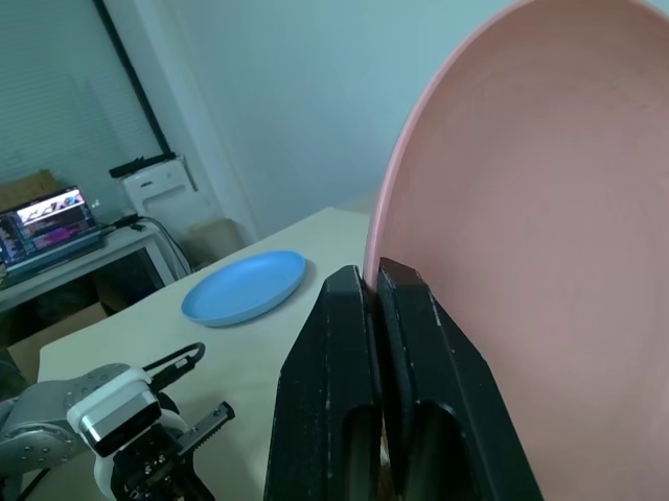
The point at <642, 360> vs the point at <456, 56>: is the first one nearer the camera? Return a boolean. false
The point at <591, 264> and the point at <593, 362>: distance? Tell me briefly. It's about 3.3cm.
Give me the range from the camera to the point at <512, 206>. Tell me briefly. The depth is 12.7cm.
Depth estimate for the point at <547, 328>, please. Tell me briefly. The camera is 13.0cm from the point at <547, 328>.
